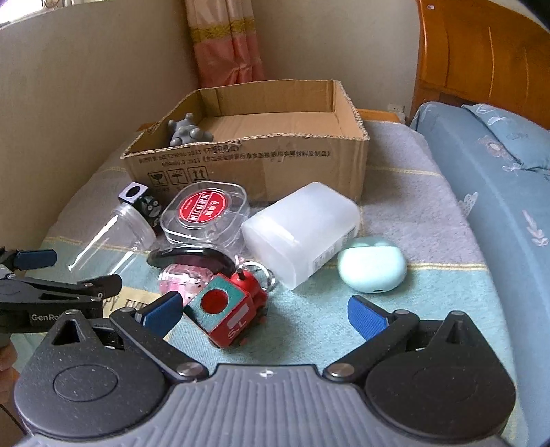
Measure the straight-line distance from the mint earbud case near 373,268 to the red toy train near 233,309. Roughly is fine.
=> ~111 millimeters
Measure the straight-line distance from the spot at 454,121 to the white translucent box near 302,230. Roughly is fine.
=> ~901 millimeters
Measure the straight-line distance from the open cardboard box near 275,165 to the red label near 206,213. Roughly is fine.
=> ~77 millimeters
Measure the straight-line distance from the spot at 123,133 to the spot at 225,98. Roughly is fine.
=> ~299 millimeters
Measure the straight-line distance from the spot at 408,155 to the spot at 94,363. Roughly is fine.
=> ~408 millimeters
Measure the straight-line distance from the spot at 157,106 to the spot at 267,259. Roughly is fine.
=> ~680 millimeters
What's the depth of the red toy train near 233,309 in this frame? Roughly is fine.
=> ~147 millimeters
